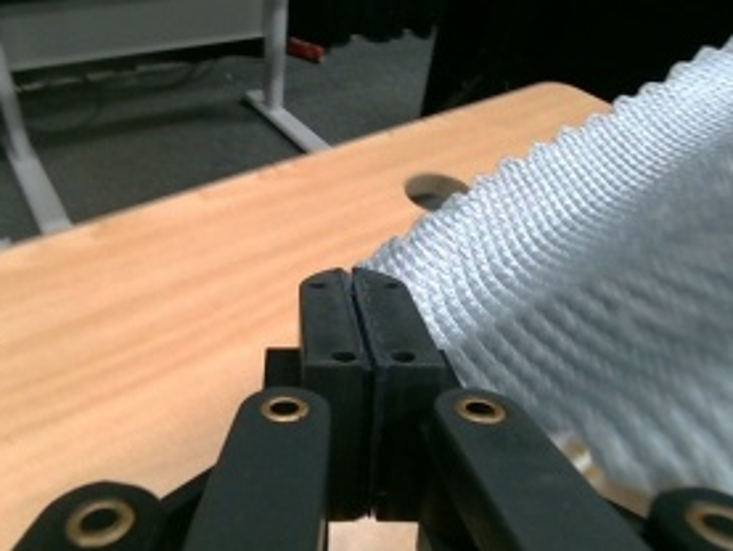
how far away is the point at column 369, row 547 from the camera in this shot
A rough figure will do.
=> 22 cm
how far away is the point at column 117, row 324 from the camera in this shot
A rough figure will do.
=> 28 cm
how far away is the point at column 392, row 549 from the camera in this shot
A rough figure will do.
=> 22 cm
how far away is the point at column 54, row 176 from the camera in this shot
A rough figure will do.
=> 139 cm
how far away is the point at column 197, row 321 from the camera in this shot
A rough figure will do.
=> 29 cm
